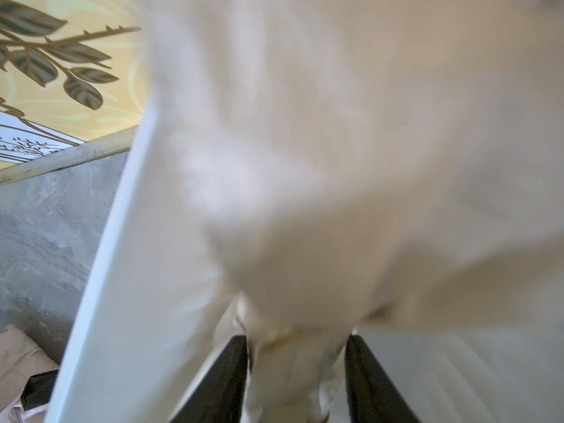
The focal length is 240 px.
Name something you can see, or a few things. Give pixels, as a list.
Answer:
- cream umbrella [312,165]

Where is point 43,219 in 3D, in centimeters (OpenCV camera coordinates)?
(-28.1, 0.9, 29.3)

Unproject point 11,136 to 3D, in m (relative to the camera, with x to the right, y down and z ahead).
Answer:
(-0.276, -0.071, 0.256)

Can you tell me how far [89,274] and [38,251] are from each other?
0.269ft

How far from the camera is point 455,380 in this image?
0.159m

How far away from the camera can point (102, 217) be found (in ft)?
0.876

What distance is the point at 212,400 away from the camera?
6.4 cm

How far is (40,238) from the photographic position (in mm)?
292

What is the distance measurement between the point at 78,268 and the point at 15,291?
0.102 metres

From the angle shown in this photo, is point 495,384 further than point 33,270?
No

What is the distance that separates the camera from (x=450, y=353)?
0.160m

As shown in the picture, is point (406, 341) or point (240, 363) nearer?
point (240, 363)

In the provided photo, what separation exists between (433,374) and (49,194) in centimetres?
42.0

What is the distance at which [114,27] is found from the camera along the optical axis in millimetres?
164

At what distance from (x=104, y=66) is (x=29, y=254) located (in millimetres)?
245

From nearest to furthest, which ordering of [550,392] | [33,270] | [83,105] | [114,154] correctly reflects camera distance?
[550,392], [83,105], [114,154], [33,270]

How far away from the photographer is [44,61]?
0.181 m

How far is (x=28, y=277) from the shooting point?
0.294m
